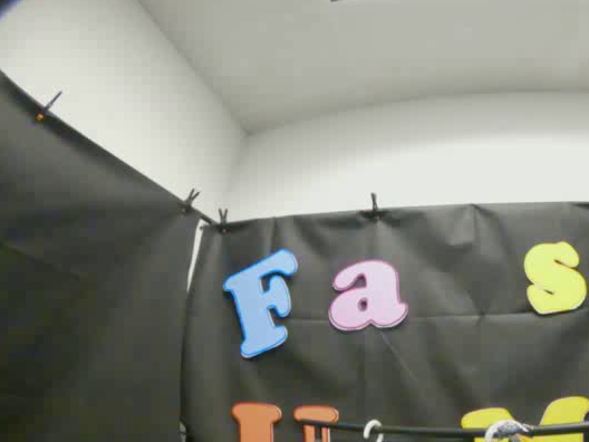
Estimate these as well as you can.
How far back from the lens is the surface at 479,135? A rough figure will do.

About 178 cm from the camera.

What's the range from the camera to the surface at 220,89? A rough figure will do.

I'd estimate 241 cm.

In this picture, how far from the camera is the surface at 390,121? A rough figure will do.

216 cm.

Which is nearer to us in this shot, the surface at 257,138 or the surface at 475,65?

That's the surface at 475,65.

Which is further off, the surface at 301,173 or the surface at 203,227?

The surface at 301,173, by depth.

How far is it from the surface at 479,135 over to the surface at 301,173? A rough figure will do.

105 cm

